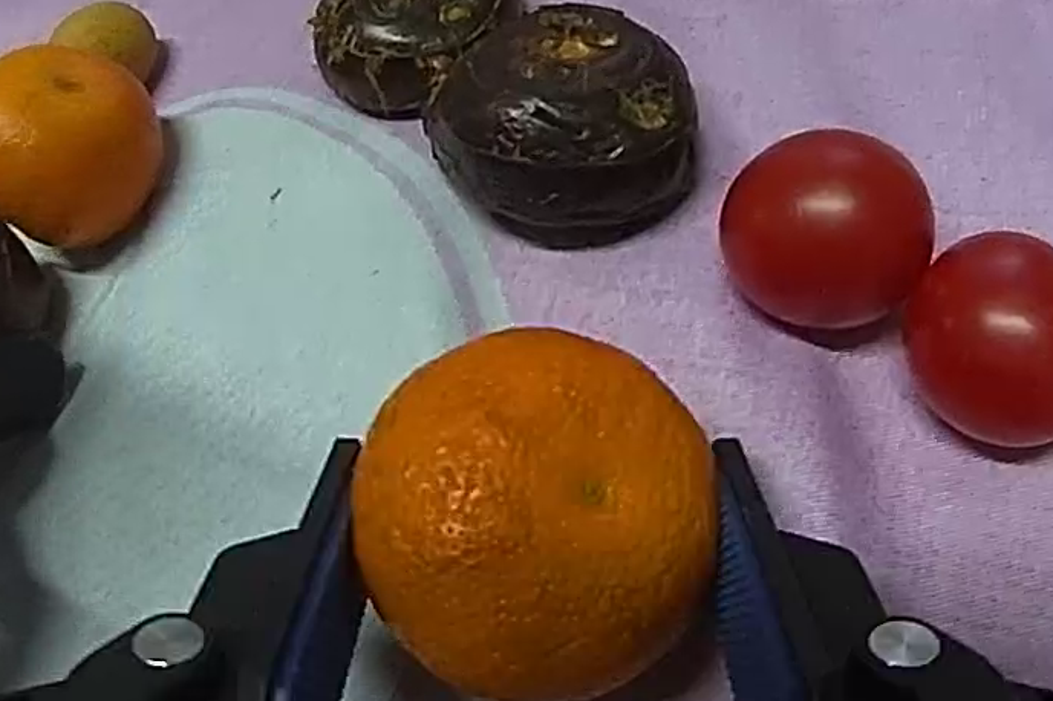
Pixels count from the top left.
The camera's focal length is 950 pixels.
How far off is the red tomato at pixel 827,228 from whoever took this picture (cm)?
Depth: 12.5cm.
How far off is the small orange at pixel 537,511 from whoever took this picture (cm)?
Depth: 9.3cm.
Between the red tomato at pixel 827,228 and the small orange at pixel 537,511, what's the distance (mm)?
Roughly 59mm in a straight line.
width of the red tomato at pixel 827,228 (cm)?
It's about 3.1cm across.
